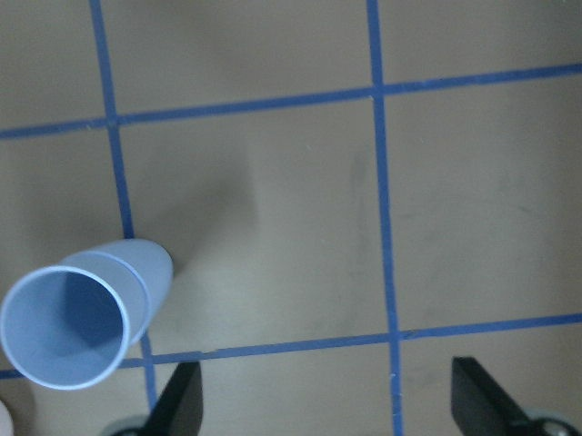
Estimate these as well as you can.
Along the gripper's pointing direction, the cup at 74,315 lies ahead of the fingertips by 16.7 cm.
In this image, the cup at 74,315 sits on the gripper's left.
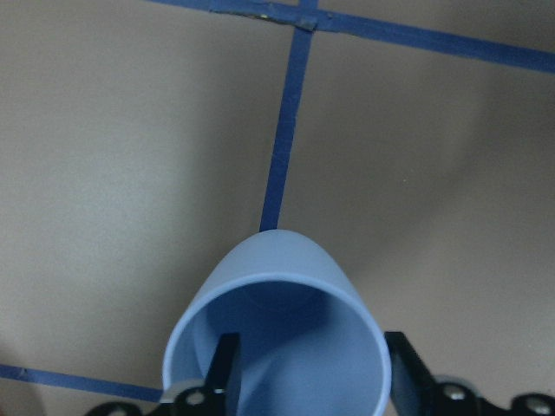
Along the gripper's pointing direction, the cup at 315,355 lies ahead of the fingertips by 3.5 cm.
